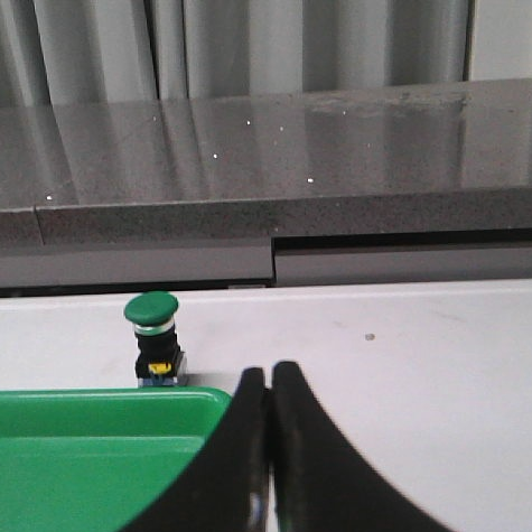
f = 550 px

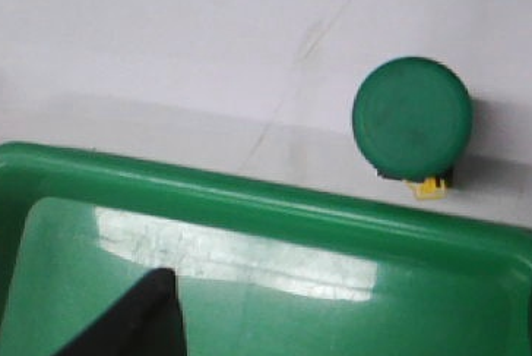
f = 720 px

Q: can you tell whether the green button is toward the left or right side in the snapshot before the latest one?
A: left
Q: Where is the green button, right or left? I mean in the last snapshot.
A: right
